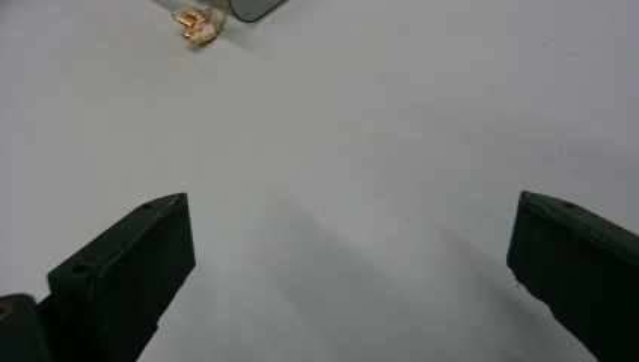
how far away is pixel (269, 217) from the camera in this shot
13.4 centimeters
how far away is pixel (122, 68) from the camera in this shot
21.1 centimeters
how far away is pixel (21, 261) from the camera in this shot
14.1 centimeters
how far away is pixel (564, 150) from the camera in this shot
12.9 centimeters
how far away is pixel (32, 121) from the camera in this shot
19.6 centimeters
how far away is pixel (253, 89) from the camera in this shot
17.9 centimeters
